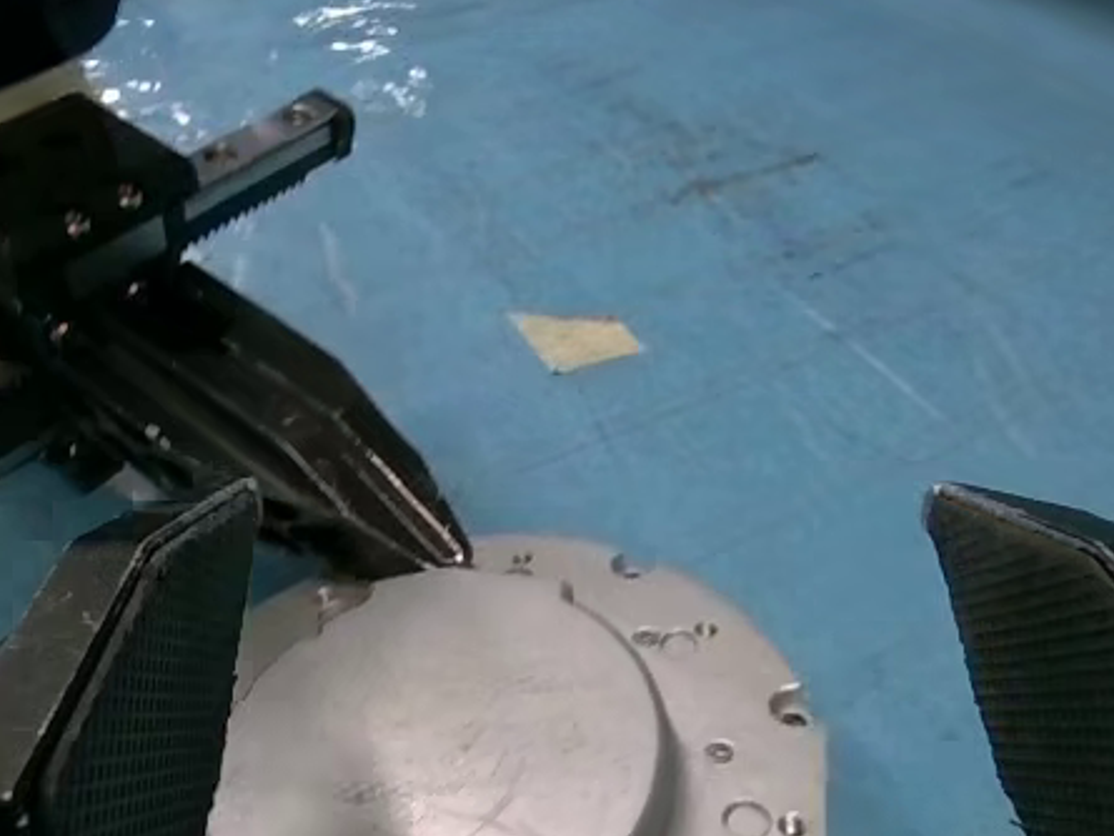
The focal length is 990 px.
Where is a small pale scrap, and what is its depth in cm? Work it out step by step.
Location: (574, 344)
Opposite edges: (530, 342), (642, 348)
Size in the image = sqrt((642 - 530)^2 + (348 - 342)^2) = 112 px
True size: about 2.8 cm
Distance = focal length * true size / size in the image = 990 * 2.8 / 112 = 24.8 cm
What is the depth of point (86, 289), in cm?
15.5
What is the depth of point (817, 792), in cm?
11.5
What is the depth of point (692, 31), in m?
0.425
